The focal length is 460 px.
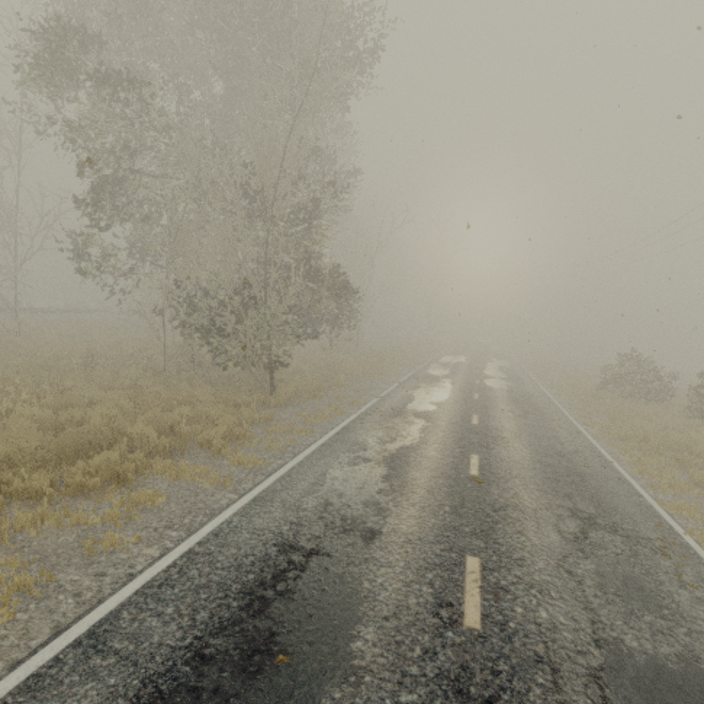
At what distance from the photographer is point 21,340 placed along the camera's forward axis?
22.3m

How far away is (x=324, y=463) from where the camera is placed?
30.8 feet

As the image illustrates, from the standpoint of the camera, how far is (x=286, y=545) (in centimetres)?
595

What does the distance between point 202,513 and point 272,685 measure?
384 cm

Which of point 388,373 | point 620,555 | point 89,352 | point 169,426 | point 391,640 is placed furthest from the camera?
point 388,373

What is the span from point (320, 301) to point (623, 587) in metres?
12.2

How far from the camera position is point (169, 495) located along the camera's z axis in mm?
7650

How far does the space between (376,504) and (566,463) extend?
6.01 meters

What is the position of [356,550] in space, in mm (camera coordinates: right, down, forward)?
(61, 2645, 5892)

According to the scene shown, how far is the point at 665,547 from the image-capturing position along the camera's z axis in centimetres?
694

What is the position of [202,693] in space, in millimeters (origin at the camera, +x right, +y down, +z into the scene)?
(-1198, 2746, 3512)

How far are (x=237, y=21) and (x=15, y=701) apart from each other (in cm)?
1711

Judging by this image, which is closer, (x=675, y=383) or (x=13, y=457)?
(x=13, y=457)

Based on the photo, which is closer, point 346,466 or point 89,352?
point 346,466

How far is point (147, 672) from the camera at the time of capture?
3699mm

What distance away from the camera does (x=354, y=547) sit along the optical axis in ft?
19.6

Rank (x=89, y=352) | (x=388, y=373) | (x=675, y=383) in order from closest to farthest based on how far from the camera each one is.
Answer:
1. (x=89, y=352)
2. (x=388, y=373)
3. (x=675, y=383)

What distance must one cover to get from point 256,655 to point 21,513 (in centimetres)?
423

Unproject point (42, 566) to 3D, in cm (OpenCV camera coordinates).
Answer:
(-352, 248, 519)

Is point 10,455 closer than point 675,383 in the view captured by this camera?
Yes

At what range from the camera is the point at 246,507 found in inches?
280

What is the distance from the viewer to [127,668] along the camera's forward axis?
3.74 m

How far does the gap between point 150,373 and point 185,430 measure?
6.65 m
